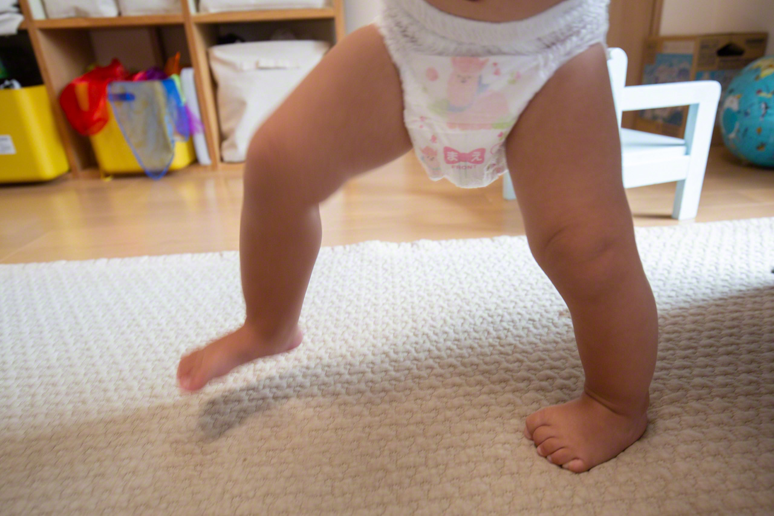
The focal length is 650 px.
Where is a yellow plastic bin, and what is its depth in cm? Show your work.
Position in the image: (123, 153)
Endpoints: (91, 145), (194, 159)
Size in pixels = sqrt((194 - 91)**2 + (159 - 145)**2) = 104 px
Real size ~ 26.2 cm
Distance from the camera = focal length * real size / size in pixels = 650 * 26.2 / 104 = 163.8 cm
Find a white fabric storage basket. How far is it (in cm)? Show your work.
Position in the image: (256, 84)
Endpoints: (222, 156), (292, 41)
Size in pixels = sqrt((292 - 222)**2 + (156 - 41)**2) = 135 px
Real size ~ 33.7 cm
Distance from the camera = focal length * real size / size in pixels = 650 * 33.7 / 135 = 162.3 cm
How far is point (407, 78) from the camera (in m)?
0.704
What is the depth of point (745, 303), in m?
0.904
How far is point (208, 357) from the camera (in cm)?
75.0
